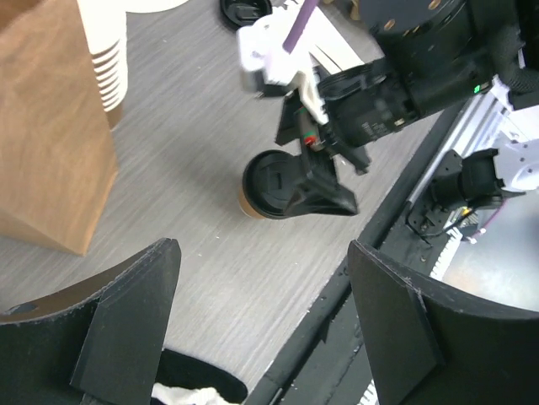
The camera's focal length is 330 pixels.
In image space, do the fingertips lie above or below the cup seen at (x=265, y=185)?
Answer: below
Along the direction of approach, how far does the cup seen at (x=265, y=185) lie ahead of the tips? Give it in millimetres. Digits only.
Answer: 190
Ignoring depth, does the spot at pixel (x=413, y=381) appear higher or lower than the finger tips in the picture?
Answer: lower
